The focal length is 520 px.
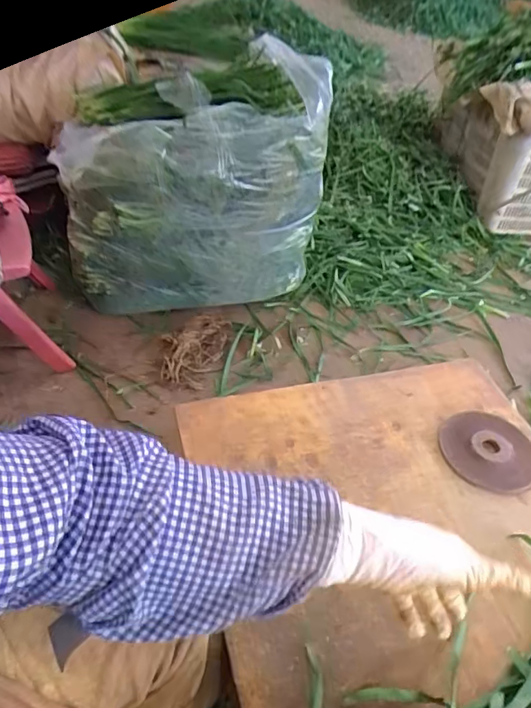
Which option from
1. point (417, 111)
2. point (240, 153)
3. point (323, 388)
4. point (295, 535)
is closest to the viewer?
point (295, 535)

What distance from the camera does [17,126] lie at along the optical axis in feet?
4.494

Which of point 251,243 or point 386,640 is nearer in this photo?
point 386,640

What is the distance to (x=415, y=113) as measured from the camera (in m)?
1.816

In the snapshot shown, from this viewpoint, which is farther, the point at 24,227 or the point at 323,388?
the point at 24,227

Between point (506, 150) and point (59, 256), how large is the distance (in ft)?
4.286

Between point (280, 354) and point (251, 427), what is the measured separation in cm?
61.0

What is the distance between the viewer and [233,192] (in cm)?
108.3

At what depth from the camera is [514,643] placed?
0.494 metres

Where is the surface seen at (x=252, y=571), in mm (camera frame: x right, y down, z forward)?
(-9, 144, 347)

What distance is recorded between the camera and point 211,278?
48.25 inches

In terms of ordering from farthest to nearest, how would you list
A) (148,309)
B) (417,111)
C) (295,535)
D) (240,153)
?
(417,111)
(148,309)
(240,153)
(295,535)

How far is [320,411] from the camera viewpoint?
2.267ft

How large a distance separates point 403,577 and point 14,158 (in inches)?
59.40

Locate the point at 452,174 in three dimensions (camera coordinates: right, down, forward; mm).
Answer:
(606, -582, 1701)

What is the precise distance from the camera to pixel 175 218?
109.9 centimetres

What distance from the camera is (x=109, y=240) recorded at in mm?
1178

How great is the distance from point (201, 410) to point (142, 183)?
58.5 cm

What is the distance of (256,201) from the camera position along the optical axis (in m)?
1.103

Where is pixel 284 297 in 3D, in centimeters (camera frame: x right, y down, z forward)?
(5.0, -15.0, 138.6)

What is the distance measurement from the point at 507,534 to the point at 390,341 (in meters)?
0.782

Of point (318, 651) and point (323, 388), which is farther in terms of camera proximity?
point (323, 388)

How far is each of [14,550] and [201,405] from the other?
423 millimetres
